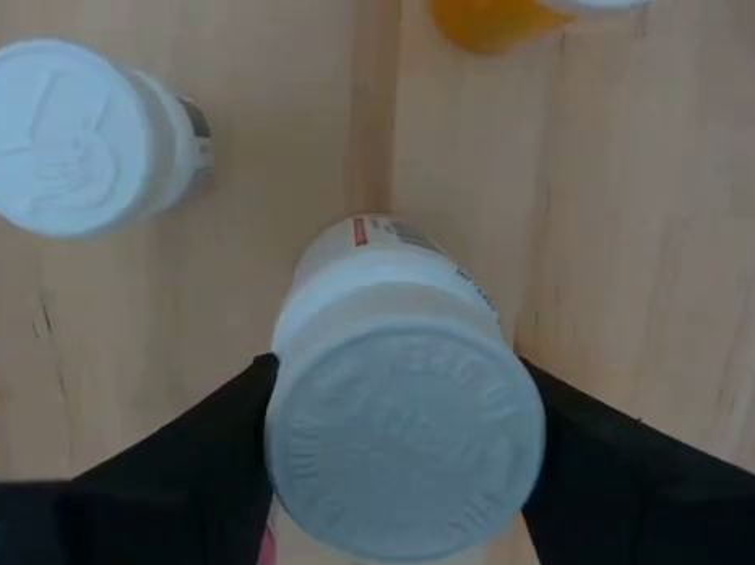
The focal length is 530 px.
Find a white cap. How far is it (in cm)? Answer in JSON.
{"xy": [54, 129], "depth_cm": 9.0}
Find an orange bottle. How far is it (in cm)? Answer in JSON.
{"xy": [486, 25], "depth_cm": 13.6}
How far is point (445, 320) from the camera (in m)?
0.079
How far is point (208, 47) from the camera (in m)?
0.151
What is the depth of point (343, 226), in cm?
15.4
